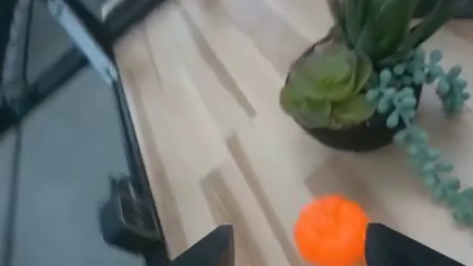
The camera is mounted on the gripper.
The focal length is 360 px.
With y measured upward from the image's bottom edge, is the y of the plant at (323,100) less than the y of the orange pumpkin?
=> No
Does the right half of the photo contain more or less of the plant than the left half?
=> More
Would the orange pumpkin have a bigger row number than the plant in an image array where row 0 is the top?
=> Yes
To slide the plant away from the centre of the photo, which side of it should I push, right or left?
=> Left
